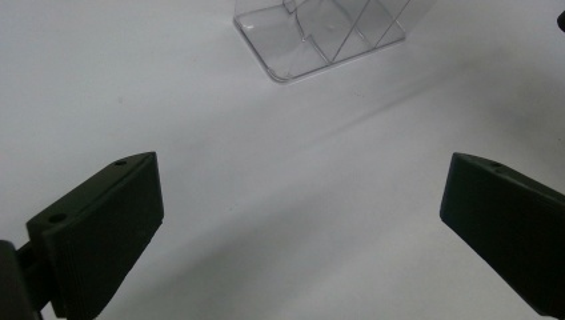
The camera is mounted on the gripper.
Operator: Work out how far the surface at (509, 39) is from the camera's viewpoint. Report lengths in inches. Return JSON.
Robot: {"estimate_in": 11}
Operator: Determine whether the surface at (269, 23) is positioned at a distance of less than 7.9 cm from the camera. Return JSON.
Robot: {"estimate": false}
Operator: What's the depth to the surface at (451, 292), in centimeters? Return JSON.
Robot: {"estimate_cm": 16}
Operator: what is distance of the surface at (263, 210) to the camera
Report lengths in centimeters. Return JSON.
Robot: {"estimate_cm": 15}
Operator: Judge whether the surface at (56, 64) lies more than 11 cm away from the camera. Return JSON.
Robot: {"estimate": true}
